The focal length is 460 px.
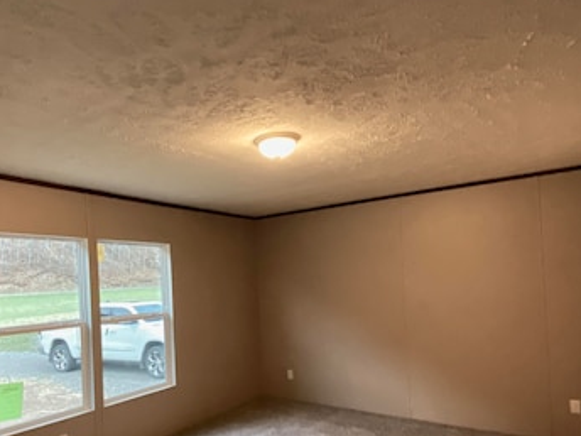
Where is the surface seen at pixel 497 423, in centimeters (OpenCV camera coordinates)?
(183, 187, 423)

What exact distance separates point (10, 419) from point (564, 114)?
3.99 m

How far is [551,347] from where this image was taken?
13.5 ft

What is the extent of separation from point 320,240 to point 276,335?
128 centimetres

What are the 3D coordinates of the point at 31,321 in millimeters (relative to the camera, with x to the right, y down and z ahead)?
(-1951, 781, 3166)

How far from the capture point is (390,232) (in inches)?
192

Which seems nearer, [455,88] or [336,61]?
[336,61]

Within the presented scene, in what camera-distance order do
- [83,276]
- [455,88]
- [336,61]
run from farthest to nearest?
1. [83,276]
2. [455,88]
3. [336,61]

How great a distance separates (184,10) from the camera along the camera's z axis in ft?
4.73

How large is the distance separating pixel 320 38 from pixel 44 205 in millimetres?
2638

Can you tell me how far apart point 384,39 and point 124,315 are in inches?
128

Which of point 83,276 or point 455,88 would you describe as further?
point 83,276

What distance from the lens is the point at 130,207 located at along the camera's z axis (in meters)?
4.15

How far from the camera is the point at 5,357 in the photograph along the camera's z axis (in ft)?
9.83

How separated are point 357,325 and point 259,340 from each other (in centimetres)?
132

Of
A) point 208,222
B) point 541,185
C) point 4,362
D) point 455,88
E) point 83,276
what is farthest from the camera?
point 208,222

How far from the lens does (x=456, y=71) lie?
2.08 meters

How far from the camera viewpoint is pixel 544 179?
14.0 feet

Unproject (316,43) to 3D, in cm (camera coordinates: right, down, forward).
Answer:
(8, -59, 172)

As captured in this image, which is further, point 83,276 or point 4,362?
point 83,276

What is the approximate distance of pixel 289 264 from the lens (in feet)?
17.9

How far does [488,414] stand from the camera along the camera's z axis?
4271mm

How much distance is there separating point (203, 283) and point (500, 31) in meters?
3.77
